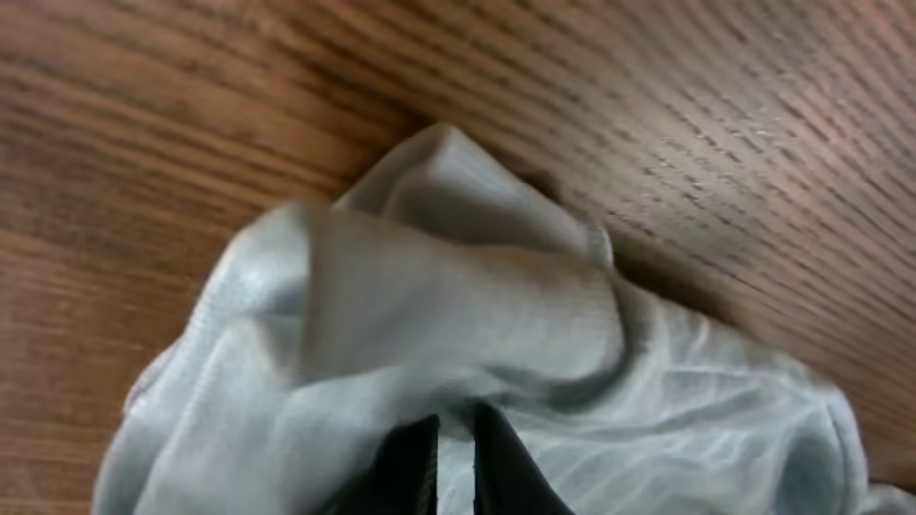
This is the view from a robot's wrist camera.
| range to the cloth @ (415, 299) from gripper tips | 4.0 cm. |
